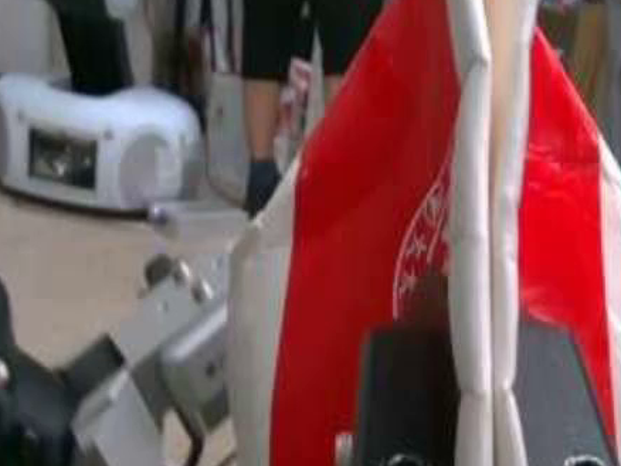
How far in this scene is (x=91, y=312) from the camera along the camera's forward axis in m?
1.257

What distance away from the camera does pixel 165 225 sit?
68.11 inches

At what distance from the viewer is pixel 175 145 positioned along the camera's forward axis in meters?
1.806

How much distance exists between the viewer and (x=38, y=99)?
185.4 centimetres
